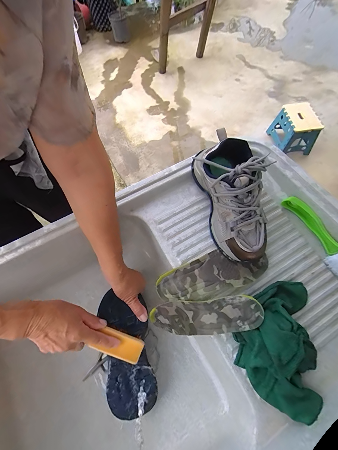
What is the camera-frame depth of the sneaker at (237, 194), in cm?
37.9
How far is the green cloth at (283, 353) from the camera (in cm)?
32.7
